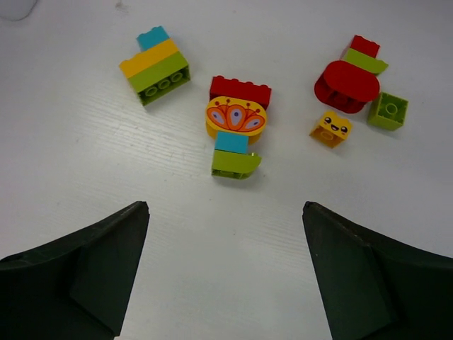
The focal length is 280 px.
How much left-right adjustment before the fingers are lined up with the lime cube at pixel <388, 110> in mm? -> 184 millimetres to the right
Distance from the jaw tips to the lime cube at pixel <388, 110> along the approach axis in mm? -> 172 millimetres
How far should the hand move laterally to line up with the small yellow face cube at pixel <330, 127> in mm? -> 107 millimetres to the right
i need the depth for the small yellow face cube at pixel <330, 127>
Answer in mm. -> 282 millimetres
